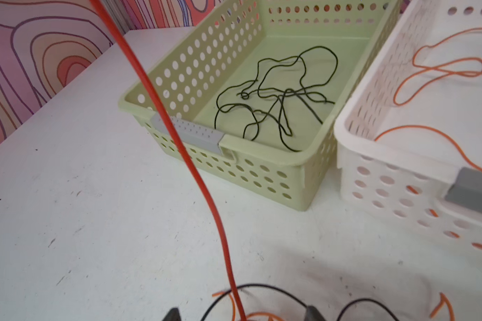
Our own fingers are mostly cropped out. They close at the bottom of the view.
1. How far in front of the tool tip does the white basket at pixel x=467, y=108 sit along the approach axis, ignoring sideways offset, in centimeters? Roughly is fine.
~16 cm.
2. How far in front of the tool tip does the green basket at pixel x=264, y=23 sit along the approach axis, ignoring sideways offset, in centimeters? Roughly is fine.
~39 cm.
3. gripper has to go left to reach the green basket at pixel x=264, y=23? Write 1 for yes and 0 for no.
0
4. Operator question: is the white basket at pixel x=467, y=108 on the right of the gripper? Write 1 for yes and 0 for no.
1
